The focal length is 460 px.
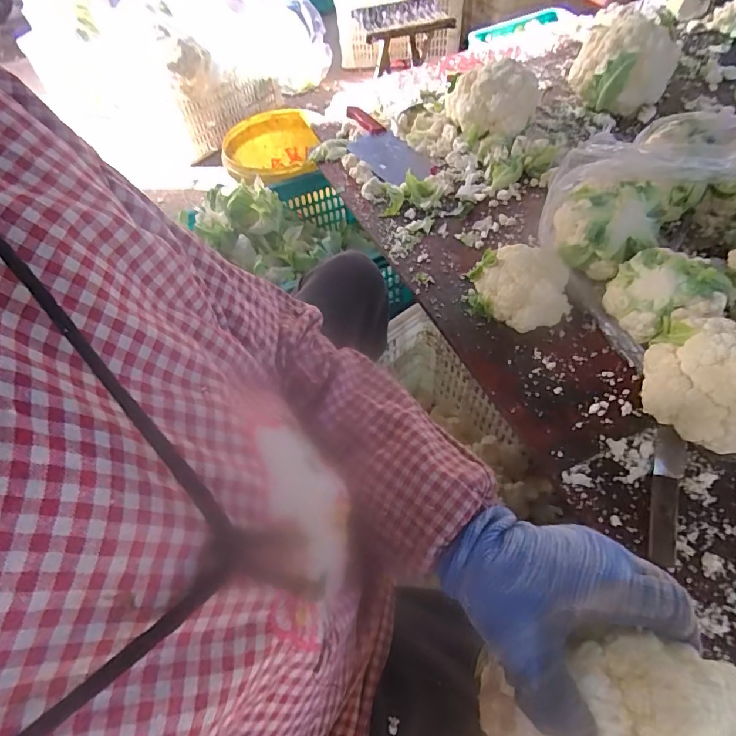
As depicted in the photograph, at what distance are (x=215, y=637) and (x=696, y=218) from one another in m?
0.815

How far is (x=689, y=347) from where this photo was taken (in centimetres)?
48.6

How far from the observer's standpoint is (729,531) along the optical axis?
465mm

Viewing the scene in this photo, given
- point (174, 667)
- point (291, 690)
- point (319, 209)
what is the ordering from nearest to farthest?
point (174, 667) → point (291, 690) → point (319, 209)

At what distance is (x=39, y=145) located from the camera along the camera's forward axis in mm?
168

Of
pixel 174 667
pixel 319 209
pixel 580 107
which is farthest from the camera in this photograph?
pixel 319 209

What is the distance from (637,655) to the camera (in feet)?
0.716

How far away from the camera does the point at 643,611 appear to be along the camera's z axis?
0.217 m

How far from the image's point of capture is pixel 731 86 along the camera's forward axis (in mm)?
895

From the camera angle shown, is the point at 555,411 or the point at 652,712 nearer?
the point at 652,712

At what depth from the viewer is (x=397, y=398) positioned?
326 mm

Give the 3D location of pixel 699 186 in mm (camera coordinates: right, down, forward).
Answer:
(448, -245, 618)

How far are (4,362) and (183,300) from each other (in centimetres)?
8.9

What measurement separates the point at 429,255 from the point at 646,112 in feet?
1.811

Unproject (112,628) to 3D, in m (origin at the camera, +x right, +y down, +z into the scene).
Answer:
(-0.074, 0.076, 0.133)

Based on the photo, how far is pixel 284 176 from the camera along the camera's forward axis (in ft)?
3.479

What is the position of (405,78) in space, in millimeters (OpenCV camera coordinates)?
(98, -746, 1179)

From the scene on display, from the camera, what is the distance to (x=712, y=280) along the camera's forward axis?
1.736 feet

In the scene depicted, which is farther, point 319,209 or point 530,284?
point 319,209

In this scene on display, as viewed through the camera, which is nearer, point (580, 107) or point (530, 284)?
point (530, 284)

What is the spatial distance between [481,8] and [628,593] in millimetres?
2525

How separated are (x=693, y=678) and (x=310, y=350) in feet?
0.912

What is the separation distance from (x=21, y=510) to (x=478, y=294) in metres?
0.594
